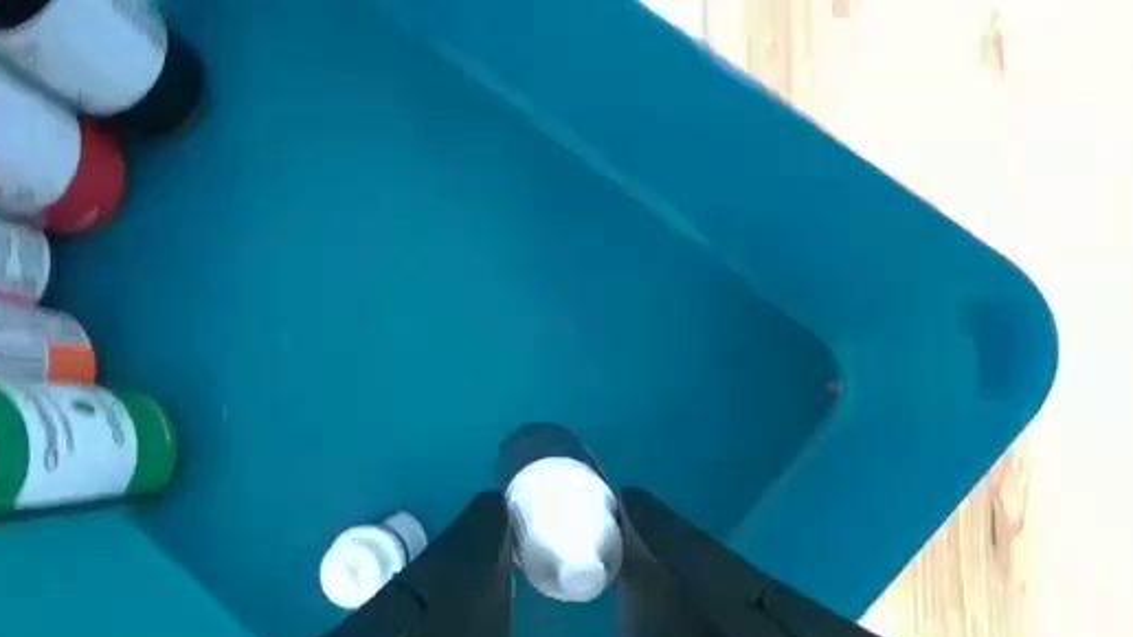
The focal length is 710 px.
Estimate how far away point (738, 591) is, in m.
0.072
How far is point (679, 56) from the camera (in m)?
0.136
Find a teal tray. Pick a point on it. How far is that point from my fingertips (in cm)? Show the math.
Where the fingertips would meet: at (569, 526), depth ≈ 11.0 cm
Teal tray: at (490, 222), depth ≈ 20.1 cm
Ahead = object depth − fingertip depth = 20.1 − 11.0 = 9.1 cm
Right of the fingertips ≈ -1.4 cm
Down from the fingertips ≈ -7.0 cm
Straight-line distance = √(ahead² + right² + down²) = √(9.1² + (-1.4)² + (-7.0)²) = 11.6 cm
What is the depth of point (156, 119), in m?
0.203
